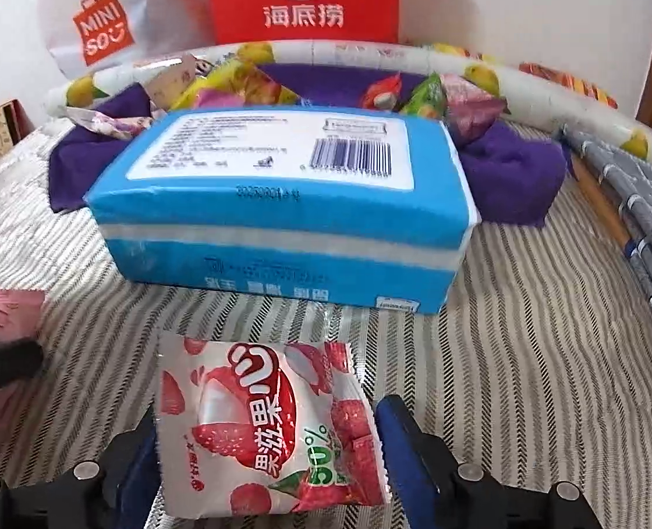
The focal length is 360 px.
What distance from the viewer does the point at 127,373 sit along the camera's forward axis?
4.99 inches

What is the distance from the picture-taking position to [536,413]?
0.396ft

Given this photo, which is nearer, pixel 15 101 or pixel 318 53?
pixel 318 53

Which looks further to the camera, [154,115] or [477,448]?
[154,115]

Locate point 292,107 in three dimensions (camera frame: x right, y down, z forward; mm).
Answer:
(-15, -82, 173)

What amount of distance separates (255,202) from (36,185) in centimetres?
28.5

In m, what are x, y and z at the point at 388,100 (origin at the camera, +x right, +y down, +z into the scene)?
(0.043, -0.109, 0.218)

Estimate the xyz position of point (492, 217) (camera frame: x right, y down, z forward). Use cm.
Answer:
(10.5, -3.1, 20.7)

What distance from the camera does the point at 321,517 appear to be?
0.308 feet

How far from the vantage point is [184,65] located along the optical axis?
0.811 ft

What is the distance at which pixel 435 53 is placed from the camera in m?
0.336

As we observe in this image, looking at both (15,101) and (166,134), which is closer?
(166,134)

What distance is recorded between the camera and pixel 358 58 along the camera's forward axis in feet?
1.111

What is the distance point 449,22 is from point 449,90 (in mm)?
320

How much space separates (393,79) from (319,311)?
17.9 centimetres

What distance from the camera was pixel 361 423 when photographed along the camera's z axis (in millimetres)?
103

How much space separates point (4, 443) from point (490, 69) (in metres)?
0.497

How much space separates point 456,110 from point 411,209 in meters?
0.161

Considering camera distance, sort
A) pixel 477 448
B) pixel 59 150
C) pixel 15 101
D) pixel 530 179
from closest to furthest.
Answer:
pixel 477 448 → pixel 530 179 → pixel 59 150 → pixel 15 101

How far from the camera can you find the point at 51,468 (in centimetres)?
9.2

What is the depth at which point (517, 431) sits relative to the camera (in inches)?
4.56

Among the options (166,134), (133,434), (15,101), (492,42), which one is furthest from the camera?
(15,101)

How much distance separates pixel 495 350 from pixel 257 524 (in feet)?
0.388
